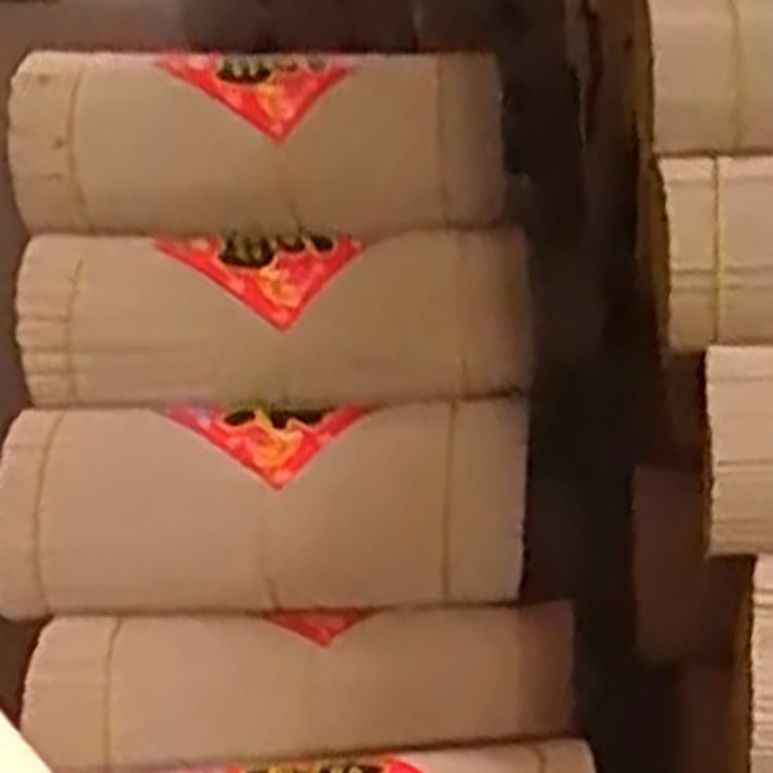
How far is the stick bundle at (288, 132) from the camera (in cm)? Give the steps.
Opposite edges: (8, 144), (503, 147)
Real span: about 31.8 cm
Apparent span = sqrt((503 - 8)^2 + (147 - 144)^2) = 495 px
Focal length: about 1490 px
Depth = focal length * real span / apparent span = 1490 * 31.8 / 495 = 95.7 cm
